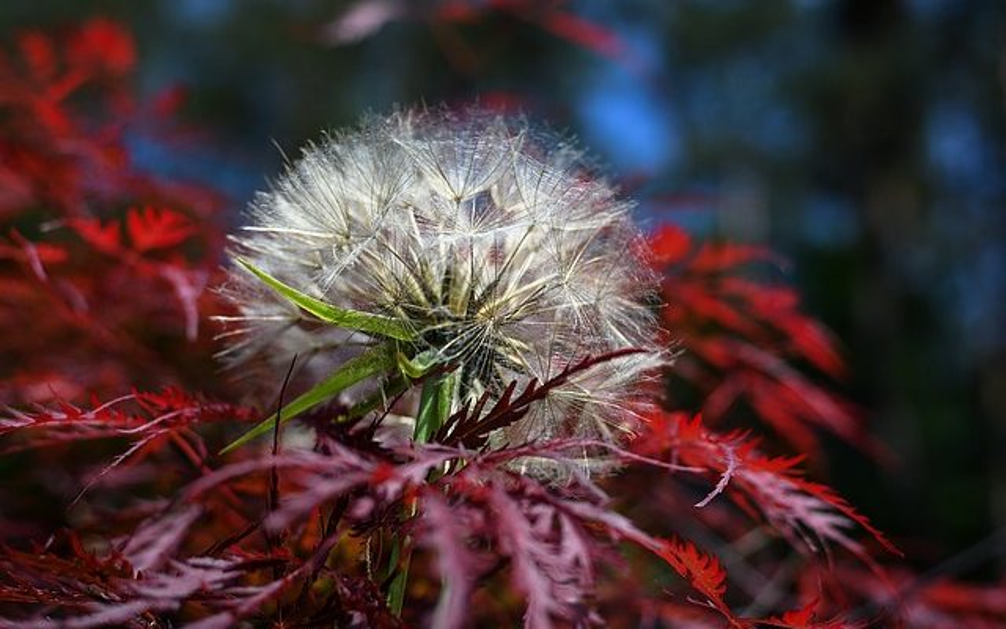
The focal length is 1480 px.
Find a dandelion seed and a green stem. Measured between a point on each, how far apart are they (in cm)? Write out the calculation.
Dandelion seed: pixel (453, 266), depth ~ 26.8 cm
Green stem: pixel (423, 433), depth ~ 25.4 cm
Gap across the image ~ 2.9 cm
Depth gap = 26.8 - 25.4 = 1.4 cm
Straight-line distance = sqrt(gap across the image**2 + depth gap**2) = sqrt(2.9**2 + 1.4**2) = 3.2 cm
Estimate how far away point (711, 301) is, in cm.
35.2
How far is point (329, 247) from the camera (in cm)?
27.3
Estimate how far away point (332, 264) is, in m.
0.269
